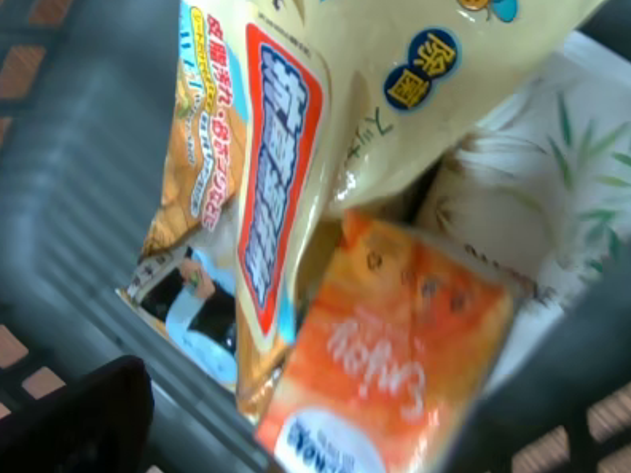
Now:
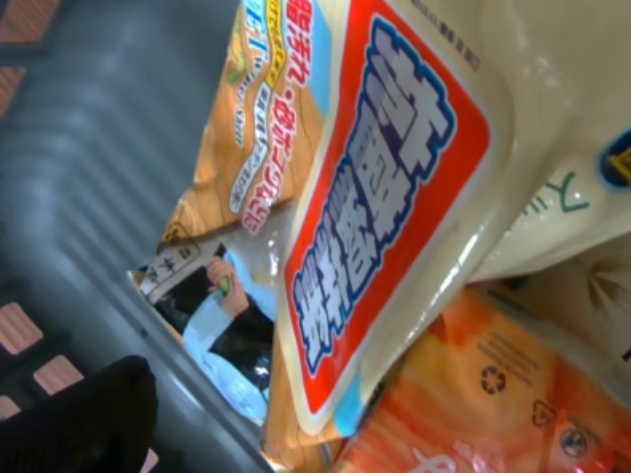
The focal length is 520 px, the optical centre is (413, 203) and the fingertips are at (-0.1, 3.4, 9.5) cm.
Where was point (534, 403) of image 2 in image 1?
[401, 271]
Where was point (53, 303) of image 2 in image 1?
[36, 323]
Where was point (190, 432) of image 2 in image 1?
[165, 426]
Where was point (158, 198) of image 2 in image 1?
[130, 219]
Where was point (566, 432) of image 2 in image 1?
[422, 284]
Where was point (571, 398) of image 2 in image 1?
[424, 264]
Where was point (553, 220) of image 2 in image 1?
[379, 143]
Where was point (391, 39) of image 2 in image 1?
[271, 55]
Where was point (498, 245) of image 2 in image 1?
[352, 167]
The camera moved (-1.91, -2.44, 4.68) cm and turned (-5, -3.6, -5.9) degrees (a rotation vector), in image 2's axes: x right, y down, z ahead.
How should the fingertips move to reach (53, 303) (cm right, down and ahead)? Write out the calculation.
In image 1: (36, 323)
Lens distortion: small
With the camera's turn undone = (36, 323) rotated by (5, 3.6, 5.9) degrees = (81, 237)
Parallax in y = 237 - 303 = -66 px
Pixels from centre = 237 - 203 = 34 px
Depth = (focal length * move down - pixels from centre * move ahead) / parallax = (520 * (-2.44) - 34 * 4.68) / (-66) = (-1268.8 - 159.12) / (-66) = -1427.92 / (-66) = 21.6 cm
Right of the camera: about -15.1 cm
Down from the camera: about 4.2 cm
Offset = (right, down, depth) - fingertips = (-15.1, 4.2, 21.6) - (-0.1, 3.4, 9.5) = (-15.0, 0.8, 12.1) cm
Would the fingertips close on that exact spot? no
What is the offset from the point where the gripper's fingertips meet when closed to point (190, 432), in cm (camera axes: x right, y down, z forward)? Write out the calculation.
In image 1: (165, 426)
Lens distortion: small
With the camera's turn undone = (165, 426) rotated by (5, 3.6, 5.9) degrees = (193, 346)
Parallax in y = 346 - 432 = -86 px
Pixels from centre = 346 - 203 = 143 px
Depth = (focal length * move down - pixels from centre * move ahead) / parallax = (520 * (-2.44) - 143 * 4.68) / (-86) = (-1268.8 - 669.24) / (-86) = -1938.04 / (-86) = 22.5 cm
Right of the camera: about -9.8 cm
Down from the camera: about 10.1 cm
Offset = (right, down, depth) - fingertips = (-9.8, 10.1, 22.5) - (-0.1, 3.4, 9.5) = (-9.7, 6.7, 13.0) cm
Would the fingertips close on that exact spot? no
